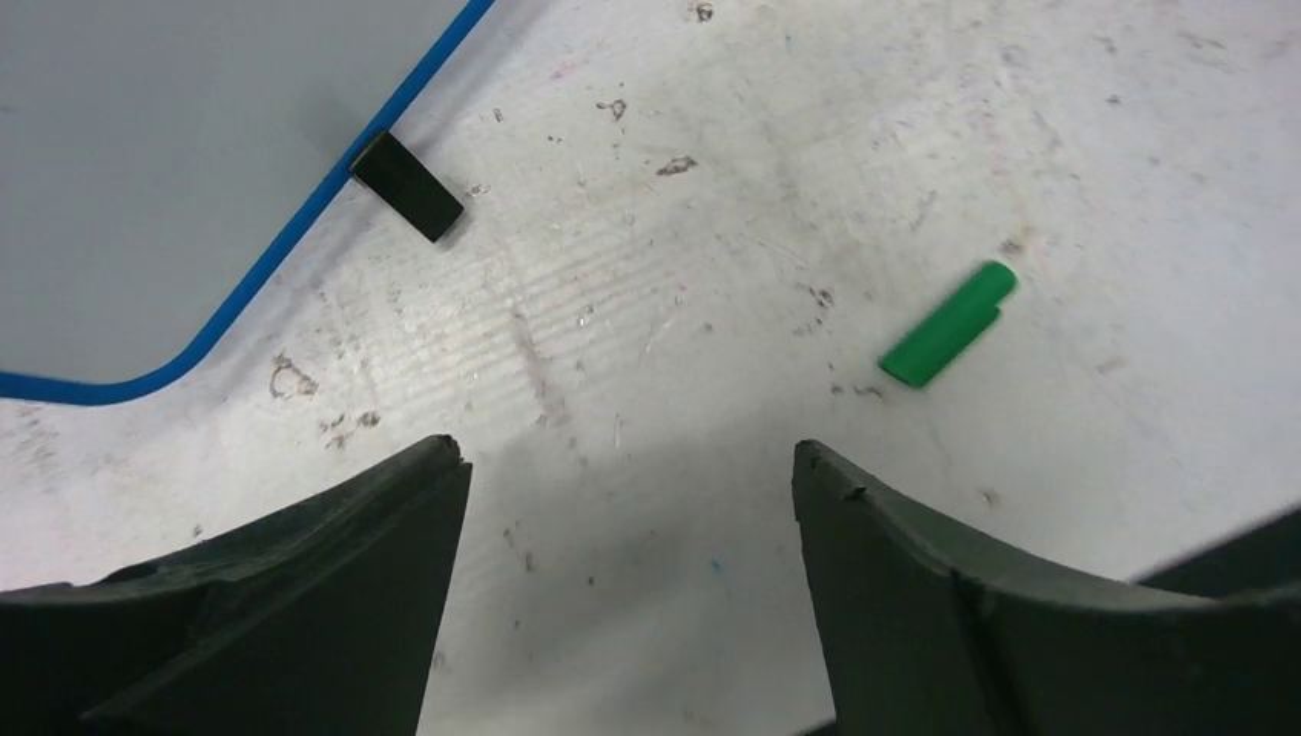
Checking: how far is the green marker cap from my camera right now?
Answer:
Looking through the camera, the green marker cap is about 7.0 inches away.
